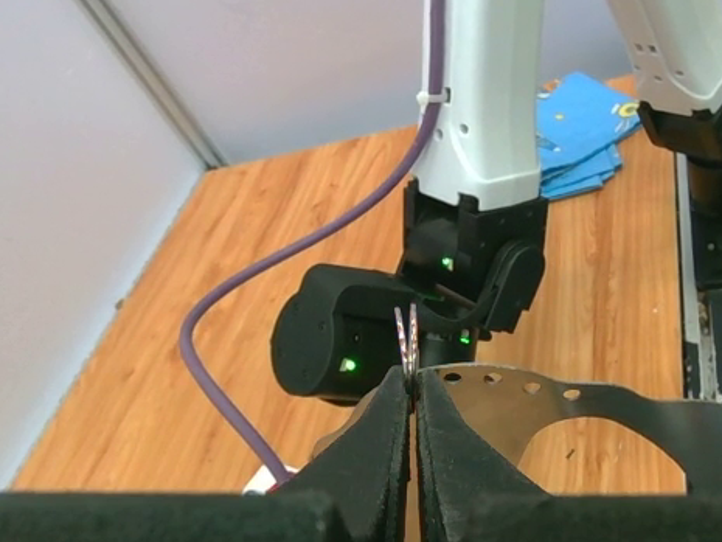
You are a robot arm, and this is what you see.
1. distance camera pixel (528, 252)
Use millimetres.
368 millimetres
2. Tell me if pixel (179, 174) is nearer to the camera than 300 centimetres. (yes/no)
yes
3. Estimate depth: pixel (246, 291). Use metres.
0.826 metres
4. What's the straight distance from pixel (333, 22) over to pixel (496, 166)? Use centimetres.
62.3 centimetres
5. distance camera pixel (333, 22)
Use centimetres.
90.7 centimetres
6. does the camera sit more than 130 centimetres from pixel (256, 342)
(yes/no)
no
